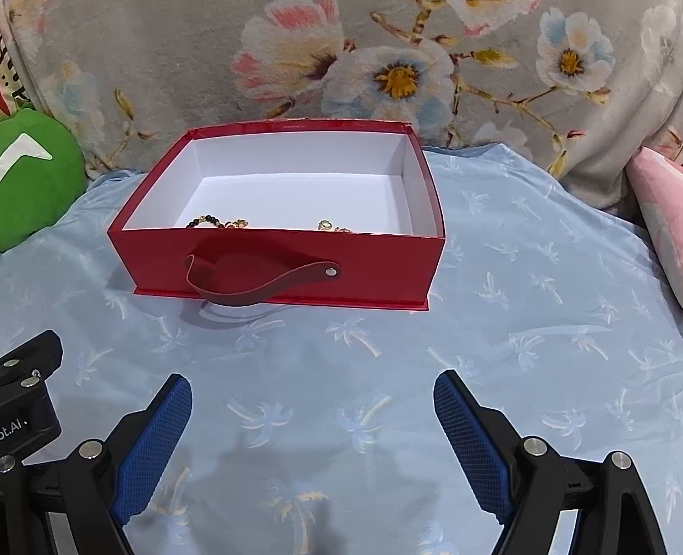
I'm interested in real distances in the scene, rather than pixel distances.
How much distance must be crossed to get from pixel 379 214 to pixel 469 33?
12.97 inches

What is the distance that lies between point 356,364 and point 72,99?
698mm

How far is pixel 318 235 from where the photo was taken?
0.279 metres

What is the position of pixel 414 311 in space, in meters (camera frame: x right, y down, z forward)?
(0.074, 0.033, 0.338)

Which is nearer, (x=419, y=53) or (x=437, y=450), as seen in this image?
(x=437, y=450)

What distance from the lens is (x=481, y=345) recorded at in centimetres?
30.6

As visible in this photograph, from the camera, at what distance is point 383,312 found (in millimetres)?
337

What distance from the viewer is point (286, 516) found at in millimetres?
185

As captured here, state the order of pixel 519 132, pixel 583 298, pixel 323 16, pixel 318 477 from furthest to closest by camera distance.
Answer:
pixel 519 132 > pixel 323 16 > pixel 583 298 > pixel 318 477

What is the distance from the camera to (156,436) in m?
0.077

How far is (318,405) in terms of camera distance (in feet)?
0.840

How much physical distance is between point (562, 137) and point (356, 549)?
67.5cm

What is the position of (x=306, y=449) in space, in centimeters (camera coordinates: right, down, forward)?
(-2.4, 12.5, 22.6)

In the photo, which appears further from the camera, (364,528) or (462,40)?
(462,40)

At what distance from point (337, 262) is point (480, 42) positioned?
0.429m

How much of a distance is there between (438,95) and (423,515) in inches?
22.03

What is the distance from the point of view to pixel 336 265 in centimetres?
30.2

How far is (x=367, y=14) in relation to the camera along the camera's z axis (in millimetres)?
385

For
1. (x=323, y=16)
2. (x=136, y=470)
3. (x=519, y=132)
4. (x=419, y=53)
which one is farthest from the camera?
(x=519, y=132)

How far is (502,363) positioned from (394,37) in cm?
45.8

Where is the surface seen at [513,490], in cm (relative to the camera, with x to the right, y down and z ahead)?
(4.1, 4.8, 6.0)

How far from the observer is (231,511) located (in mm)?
183

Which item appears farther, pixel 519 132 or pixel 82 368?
pixel 519 132
